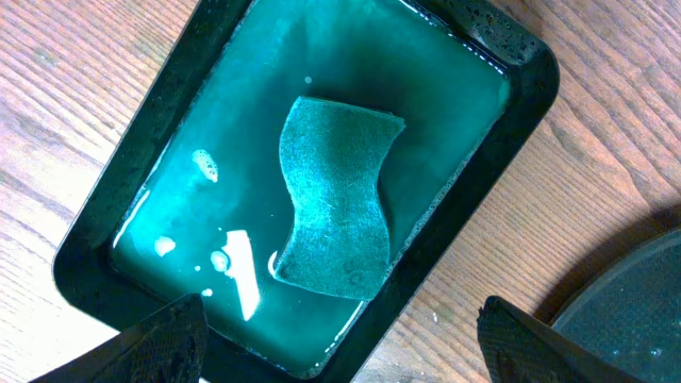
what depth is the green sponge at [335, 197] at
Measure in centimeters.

20.7

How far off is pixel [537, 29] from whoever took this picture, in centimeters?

22.2

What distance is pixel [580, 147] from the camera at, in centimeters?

23.4

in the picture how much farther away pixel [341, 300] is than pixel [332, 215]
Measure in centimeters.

3.7

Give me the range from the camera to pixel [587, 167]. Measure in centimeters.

23.6

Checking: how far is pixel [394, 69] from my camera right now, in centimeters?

22.2

